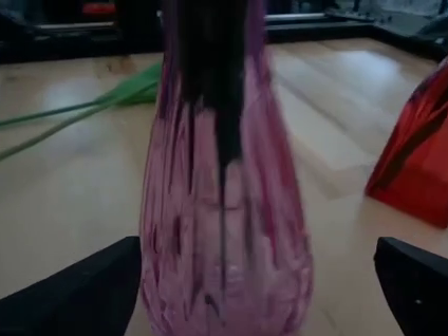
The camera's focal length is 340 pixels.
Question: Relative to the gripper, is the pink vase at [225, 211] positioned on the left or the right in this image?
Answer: left

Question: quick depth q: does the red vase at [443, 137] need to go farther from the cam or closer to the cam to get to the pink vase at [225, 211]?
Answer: closer

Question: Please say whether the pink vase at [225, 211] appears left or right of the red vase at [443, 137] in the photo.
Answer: left

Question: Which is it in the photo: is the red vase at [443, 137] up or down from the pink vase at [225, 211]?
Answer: up

